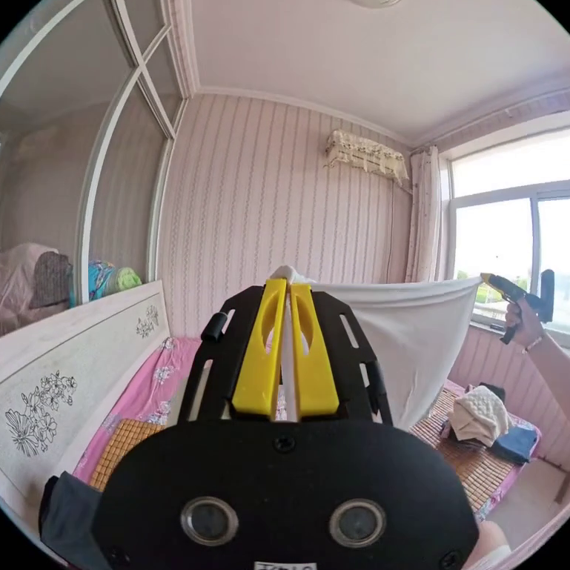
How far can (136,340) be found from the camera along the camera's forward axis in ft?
4.27

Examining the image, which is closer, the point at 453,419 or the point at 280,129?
the point at 453,419

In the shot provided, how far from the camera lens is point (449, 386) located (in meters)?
1.33

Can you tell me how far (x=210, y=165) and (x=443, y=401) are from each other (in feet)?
9.88

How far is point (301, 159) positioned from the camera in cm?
211.9

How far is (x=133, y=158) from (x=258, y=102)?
152.5 cm

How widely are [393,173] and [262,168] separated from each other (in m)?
1.69

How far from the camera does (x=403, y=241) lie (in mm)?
2635

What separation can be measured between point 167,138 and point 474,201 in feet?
12.36

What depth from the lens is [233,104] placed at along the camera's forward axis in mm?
1794

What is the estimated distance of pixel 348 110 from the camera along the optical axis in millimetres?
2040

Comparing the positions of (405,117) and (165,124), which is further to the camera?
(405,117)

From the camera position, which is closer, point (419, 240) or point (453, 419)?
point (453, 419)

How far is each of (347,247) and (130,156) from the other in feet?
8.69

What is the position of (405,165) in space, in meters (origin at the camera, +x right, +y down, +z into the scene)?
(1.765, -1.761, 2.458)

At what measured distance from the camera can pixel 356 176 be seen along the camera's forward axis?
7.617 ft

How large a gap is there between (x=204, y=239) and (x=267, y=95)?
6.067ft

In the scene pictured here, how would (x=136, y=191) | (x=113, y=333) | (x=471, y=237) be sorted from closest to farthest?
1. (x=113, y=333)
2. (x=136, y=191)
3. (x=471, y=237)

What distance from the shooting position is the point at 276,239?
219.5cm

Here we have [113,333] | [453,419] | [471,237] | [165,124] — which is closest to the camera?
[453,419]

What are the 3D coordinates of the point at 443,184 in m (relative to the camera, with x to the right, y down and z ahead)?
(2.230, -1.416, 2.201)

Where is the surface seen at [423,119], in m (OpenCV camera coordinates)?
(1.871, -2.250, 1.885)

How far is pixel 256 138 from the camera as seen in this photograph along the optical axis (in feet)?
6.38
